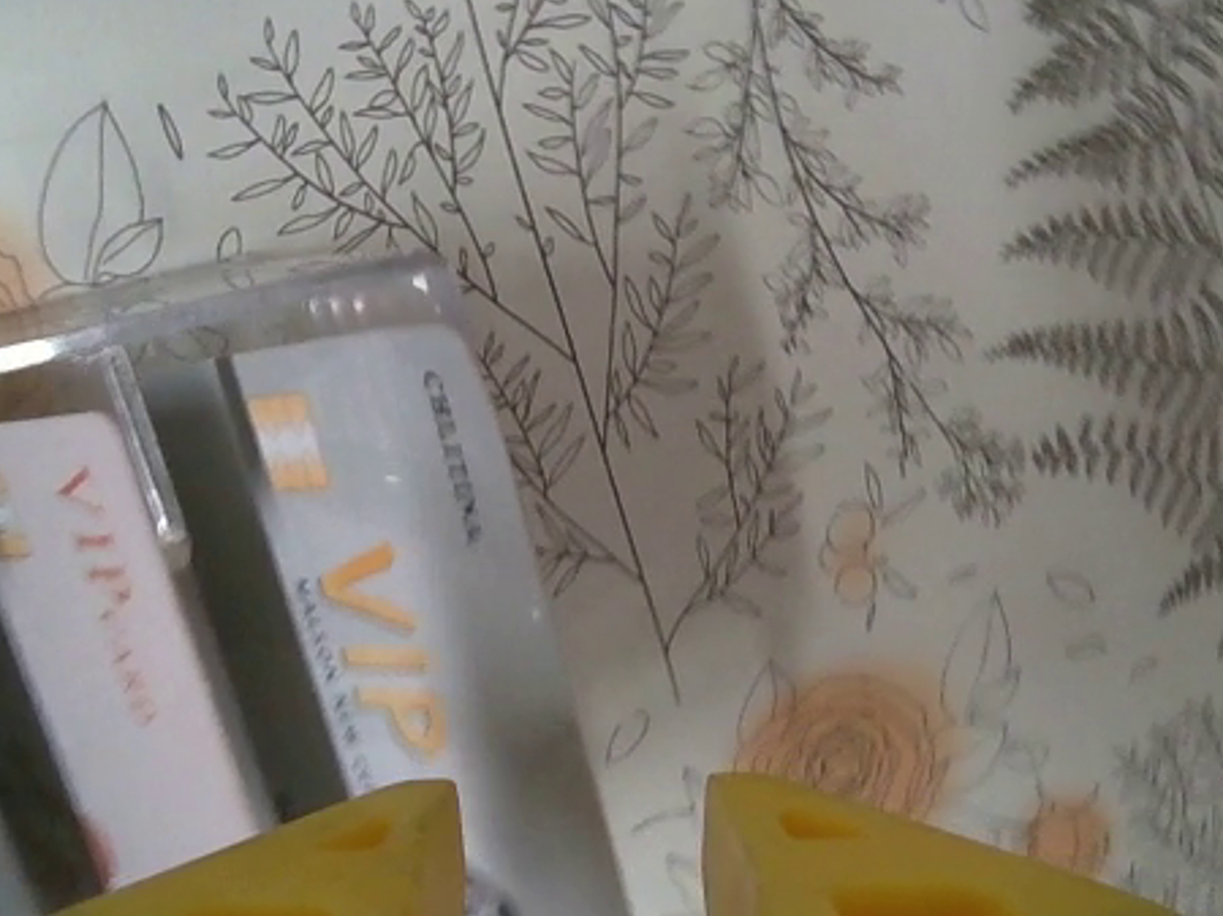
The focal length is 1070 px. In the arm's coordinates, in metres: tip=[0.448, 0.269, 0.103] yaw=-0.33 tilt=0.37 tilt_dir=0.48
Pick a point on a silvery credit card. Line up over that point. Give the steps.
Silvery credit card: pixel (392, 517)
Spot straight below the gripper: (538, 731)
Error right in the image ≈ -0.013 m
Error up in the image ≈ 0.023 m
Image right, in the arm's axes = (cos(yaw), sin(yaw)) = (cos(-0.33), sin(-0.33)) = (0.946, -0.324)
Image up, in the arm's axes = (-sin(yaw), cos(yaw)) = (0.324, 0.946)
Move = error right · image right + error up · image up = -0.013 · (0.946, -0.324) + 0.023 · (0.324, 0.946) = (-0.005, 0.026) m
New position = tip + move = (0.448, 0.269) + (-0.005, 0.026) = (0.443, 0.295) m
Length of the move = √((-0.005)² + 0.026²) = 0.026 m
Already lined up (within 0.02 m)? 0.026 ≥ 0.02, so no
